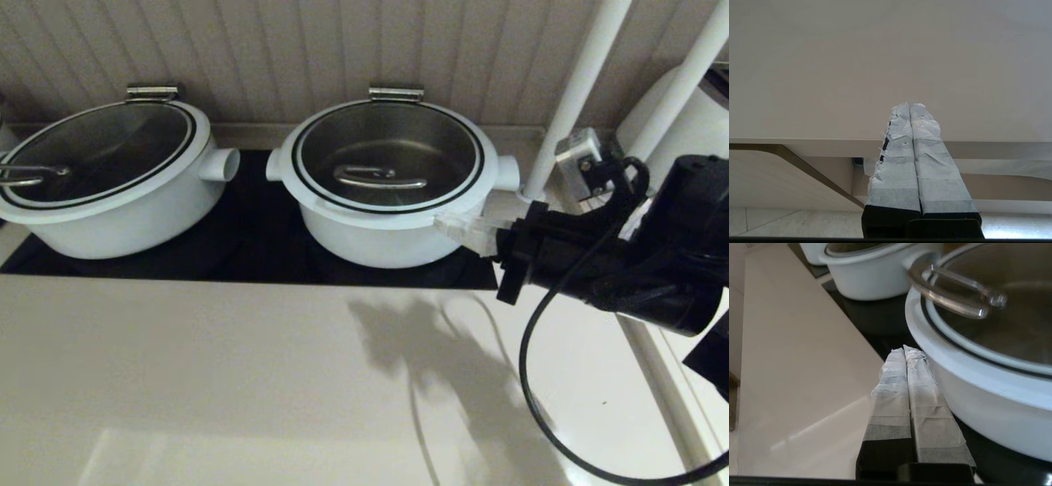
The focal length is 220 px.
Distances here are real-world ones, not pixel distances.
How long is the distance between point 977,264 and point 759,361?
19.29 inches

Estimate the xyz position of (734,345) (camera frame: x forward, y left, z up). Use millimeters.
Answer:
(1628, 1193, 148)

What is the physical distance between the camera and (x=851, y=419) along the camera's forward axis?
0.326 metres

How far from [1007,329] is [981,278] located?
9.9 cm

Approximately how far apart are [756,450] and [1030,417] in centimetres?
36.5

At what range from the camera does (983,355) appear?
0.193 m

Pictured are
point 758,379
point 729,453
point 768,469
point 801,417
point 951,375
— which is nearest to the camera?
point 951,375

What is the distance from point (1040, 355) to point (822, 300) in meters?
0.558

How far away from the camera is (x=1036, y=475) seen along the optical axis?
224 mm

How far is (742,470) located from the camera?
30.7 centimetres

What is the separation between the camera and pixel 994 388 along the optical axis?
0.573 feet

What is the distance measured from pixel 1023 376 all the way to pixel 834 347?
37.0 centimetres

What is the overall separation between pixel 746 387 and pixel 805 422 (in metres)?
0.198

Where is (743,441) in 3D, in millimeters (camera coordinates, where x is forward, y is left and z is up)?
(343, 236, -125)

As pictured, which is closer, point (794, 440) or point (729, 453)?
point (794, 440)

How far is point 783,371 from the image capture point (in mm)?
446

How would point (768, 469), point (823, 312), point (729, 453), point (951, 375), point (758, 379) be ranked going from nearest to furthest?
point (951, 375) → point (768, 469) → point (758, 379) → point (823, 312) → point (729, 453)

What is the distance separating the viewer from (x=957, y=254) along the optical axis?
0.342 m

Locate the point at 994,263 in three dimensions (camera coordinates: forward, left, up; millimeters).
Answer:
(360, -173, 167)

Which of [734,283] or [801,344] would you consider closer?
[801,344]

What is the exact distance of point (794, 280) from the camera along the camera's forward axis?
80.0 cm

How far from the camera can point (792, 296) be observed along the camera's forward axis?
70.4 centimetres

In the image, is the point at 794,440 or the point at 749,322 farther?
the point at 749,322
